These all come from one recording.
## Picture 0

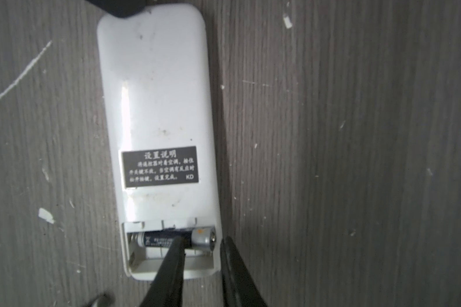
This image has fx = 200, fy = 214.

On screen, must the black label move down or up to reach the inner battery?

down

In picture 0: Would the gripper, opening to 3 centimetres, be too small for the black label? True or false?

false

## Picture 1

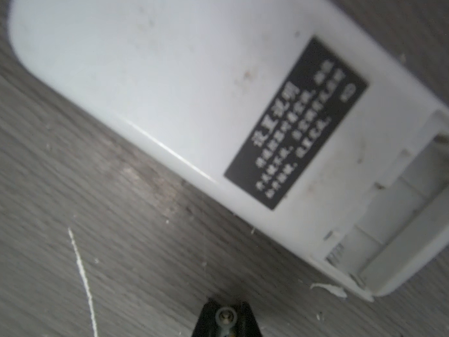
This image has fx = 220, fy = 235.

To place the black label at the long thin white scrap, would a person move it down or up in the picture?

down

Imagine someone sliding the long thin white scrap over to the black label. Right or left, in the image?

right

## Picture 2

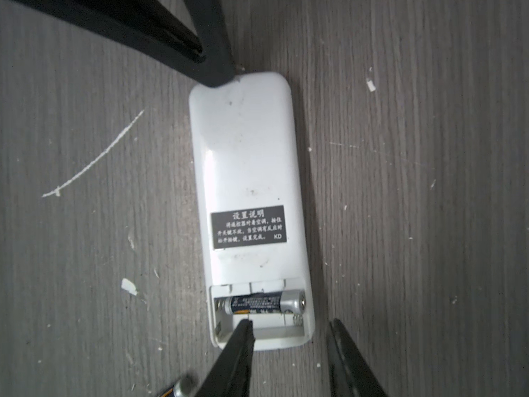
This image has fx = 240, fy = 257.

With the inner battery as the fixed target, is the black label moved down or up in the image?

down

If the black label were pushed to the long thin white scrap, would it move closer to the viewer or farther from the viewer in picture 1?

farther

